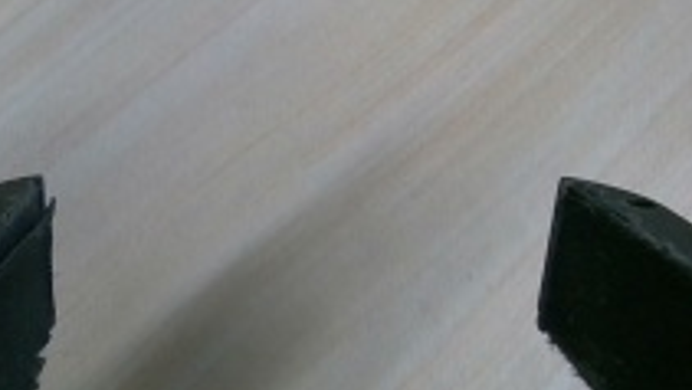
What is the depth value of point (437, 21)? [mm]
That's 171mm.
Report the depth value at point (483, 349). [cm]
Roughly 15.6cm from the viewpoint.
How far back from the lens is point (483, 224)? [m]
The camera is 0.163m from point (483, 224).
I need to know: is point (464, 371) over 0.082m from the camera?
Yes
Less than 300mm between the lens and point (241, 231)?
Yes
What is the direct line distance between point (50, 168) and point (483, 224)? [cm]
Best guess: 9.4cm.
